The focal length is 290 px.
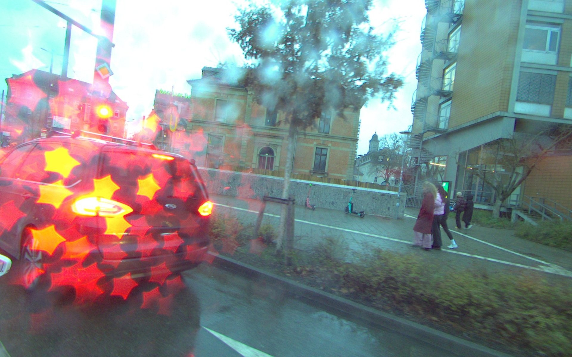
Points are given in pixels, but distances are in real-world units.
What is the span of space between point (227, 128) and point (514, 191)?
27497 mm

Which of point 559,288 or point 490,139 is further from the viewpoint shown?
point 490,139

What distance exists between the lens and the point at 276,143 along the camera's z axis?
33.3 m

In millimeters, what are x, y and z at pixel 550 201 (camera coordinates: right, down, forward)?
(18443, 1043, 20593)

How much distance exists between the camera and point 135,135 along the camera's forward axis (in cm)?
1068

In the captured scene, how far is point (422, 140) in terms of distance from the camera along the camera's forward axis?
30.0 m

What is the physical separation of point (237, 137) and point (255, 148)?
272 cm

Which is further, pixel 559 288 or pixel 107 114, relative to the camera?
pixel 107 114

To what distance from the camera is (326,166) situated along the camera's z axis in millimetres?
33857

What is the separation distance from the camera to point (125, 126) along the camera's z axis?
10.5 meters

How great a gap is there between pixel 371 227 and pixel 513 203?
65.8 feet

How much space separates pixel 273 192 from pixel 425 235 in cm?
963

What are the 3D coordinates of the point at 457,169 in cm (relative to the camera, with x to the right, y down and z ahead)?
(1542, -149, 2669)

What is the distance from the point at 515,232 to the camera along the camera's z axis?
1421cm

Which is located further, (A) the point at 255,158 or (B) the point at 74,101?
(A) the point at 255,158

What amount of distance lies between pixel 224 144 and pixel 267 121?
5778mm

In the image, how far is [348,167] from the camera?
33625 mm

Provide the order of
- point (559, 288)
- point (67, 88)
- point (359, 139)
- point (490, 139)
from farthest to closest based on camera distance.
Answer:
point (359, 139) → point (490, 139) → point (67, 88) → point (559, 288)

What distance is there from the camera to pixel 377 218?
48.2 ft

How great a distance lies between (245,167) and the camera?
3047 centimetres

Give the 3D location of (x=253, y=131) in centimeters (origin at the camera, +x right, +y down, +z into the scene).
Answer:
(-386, -601, 3358)

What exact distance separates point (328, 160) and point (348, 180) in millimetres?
4760

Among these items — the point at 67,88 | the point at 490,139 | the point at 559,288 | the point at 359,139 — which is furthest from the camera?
the point at 359,139
